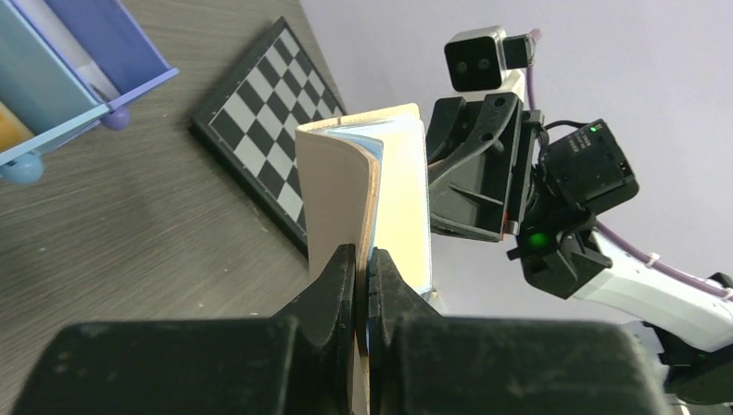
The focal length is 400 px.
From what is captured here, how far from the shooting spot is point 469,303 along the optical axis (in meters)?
0.858

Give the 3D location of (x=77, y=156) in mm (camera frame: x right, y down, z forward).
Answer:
(-207, -37, 284)

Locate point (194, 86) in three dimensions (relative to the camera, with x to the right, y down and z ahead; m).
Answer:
(-0.180, -0.126, 0.414)

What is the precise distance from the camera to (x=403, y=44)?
72.8 cm

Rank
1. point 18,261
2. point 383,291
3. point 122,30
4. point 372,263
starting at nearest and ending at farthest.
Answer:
1. point 383,291
2. point 372,263
3. point 18,261
4. point 122,30

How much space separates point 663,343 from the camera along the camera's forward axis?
1.460 ft

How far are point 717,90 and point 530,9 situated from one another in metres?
0.319

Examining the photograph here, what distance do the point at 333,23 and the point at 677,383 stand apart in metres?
0.744

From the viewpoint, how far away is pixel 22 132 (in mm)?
232

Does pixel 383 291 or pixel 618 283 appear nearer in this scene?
pixel 383 291

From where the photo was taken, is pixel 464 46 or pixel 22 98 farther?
pixel 464 46

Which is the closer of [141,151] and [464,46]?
[464,46]

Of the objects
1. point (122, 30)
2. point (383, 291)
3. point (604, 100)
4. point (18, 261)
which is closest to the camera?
point (383, 291)

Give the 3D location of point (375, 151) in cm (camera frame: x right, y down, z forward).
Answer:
(0.4, -2.1, 15.1)

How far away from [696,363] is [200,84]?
1.983ft

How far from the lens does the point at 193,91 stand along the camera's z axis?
0.410 meters

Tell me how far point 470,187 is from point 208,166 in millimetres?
265

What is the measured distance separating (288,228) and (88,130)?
8.40 inches

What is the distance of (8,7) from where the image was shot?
205 millimetres

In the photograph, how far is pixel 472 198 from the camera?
0.839 feet

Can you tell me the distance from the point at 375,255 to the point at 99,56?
288mm

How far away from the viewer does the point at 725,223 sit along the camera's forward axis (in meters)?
0.677

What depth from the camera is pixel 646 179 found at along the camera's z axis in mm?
690
